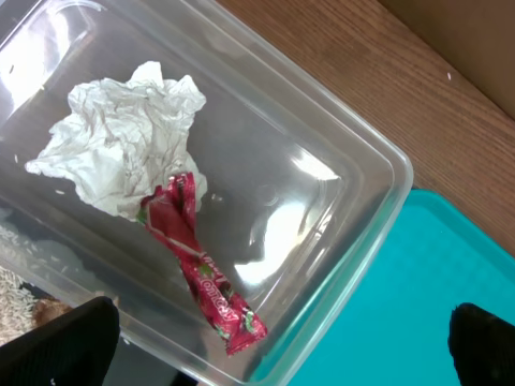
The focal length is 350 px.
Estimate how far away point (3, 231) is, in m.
0.270
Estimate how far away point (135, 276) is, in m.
0.289
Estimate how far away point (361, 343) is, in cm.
32.4
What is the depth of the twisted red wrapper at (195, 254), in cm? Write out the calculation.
Actual span ≈ 12.9 cm
Endpoints: (163, 188), (242, 351)
Span in pixels = sqrt((242 - 163)^2 + (351 - 188)^2) = 181 px
Depth = focal length * actual span / span in pixels = 350 * 12.9 / 181 = 24.9 cm
